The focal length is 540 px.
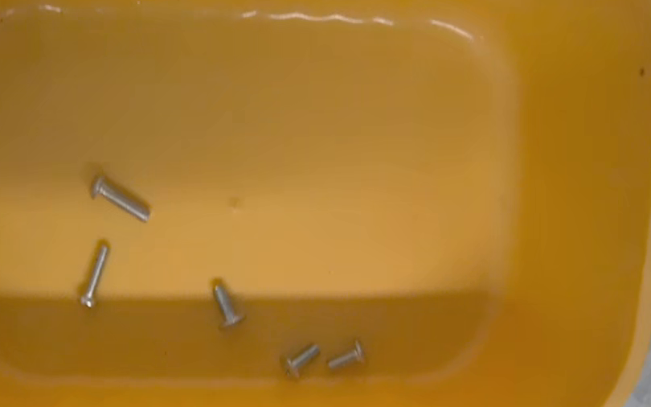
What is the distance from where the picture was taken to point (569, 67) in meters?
0.208

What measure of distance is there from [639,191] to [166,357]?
0.539 ft

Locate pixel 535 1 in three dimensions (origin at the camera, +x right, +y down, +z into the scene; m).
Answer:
(0.068, -0.061, 0.211)

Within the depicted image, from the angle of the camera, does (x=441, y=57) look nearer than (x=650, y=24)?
No

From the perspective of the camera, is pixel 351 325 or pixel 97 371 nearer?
pixel 97 371

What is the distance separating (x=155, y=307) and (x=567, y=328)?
0.147m

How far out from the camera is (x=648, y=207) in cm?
17.6

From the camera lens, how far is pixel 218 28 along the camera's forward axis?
8.18 inches

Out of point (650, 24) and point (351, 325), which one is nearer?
point (650, 24)

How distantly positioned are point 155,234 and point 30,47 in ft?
0.249

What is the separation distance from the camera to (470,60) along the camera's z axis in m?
0.231

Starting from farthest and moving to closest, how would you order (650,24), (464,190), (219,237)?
1. (464,190)
2. (219,237)
3. (650,24)

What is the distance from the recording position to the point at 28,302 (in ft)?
0.613

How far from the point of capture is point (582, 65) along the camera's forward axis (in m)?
0.202

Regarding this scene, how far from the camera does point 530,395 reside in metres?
0.192

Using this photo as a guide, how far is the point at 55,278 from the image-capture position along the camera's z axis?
0.189 metres

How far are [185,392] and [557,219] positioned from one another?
0.488ft

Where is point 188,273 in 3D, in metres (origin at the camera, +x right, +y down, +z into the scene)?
(-0.054, 0.026, 0.201)

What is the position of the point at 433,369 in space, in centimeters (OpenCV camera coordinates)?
(4.2, 6.4, 22.0)

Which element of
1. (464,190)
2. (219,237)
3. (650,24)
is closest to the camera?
(650,24)

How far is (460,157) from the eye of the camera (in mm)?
228

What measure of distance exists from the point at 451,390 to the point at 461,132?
0.094 metres

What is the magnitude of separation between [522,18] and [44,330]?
0.205 metres
